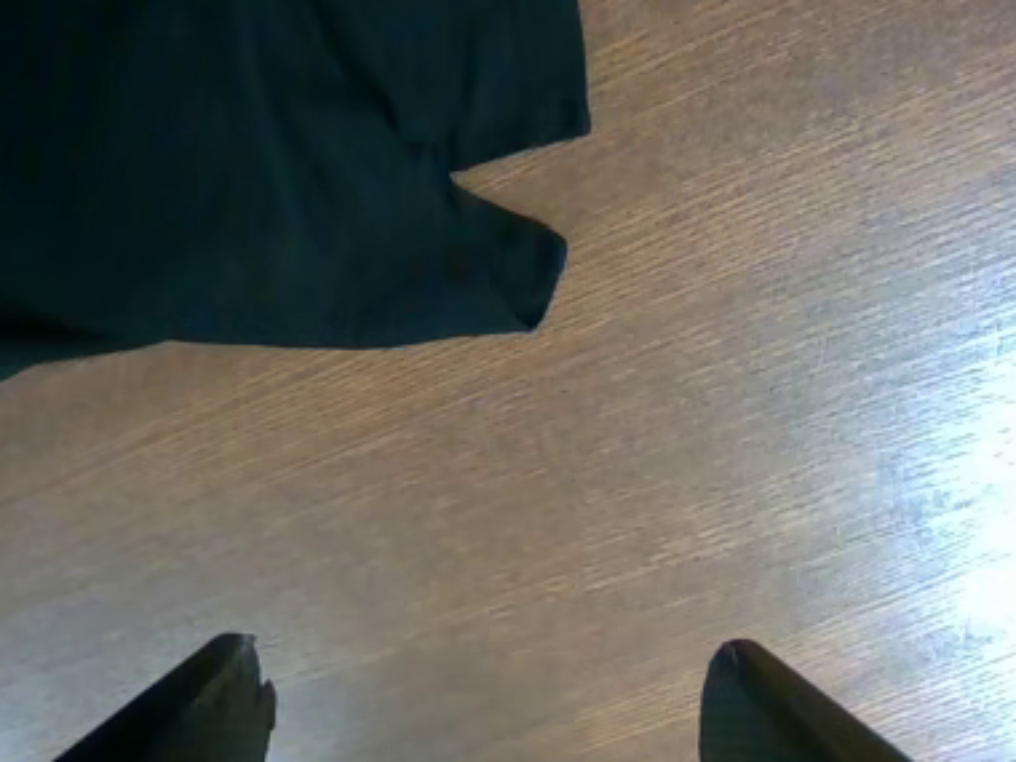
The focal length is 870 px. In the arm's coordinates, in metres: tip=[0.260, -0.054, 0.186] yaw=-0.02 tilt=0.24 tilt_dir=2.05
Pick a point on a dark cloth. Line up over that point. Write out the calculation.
Dark cloth: pixel (65, 124)
Going straight down, the gripper lands at: (556, 341)
Offset right in the image ≈ -0.162 m
Offset up in the image ≈ 0.071 m
Image right, in the arm's axes = (cos(yaw), sin(yaw)) = (cos(-0.02), sin(-0.02)) = (1.000, -0.020)
Image up, in the arm's axes = (-sin(yaw), cos(yaw)) = (0.020, 1.000)
Move = offset right × image right + offset up × image up = -0.162 × (1.000, -0.020) + 0.071 × (0.020, 1.000) = (-0.161, 0.074) m
Goal = tip + move = (0.260, -0.054) + (-0.161, 0.074) = (0.099, 0.020) m
Length of the move = √((-0.161)² + 0.074²) = 0.177 m
Lined up before the move (within 0.02 m)? 0.177 ≥ 0.02, so no
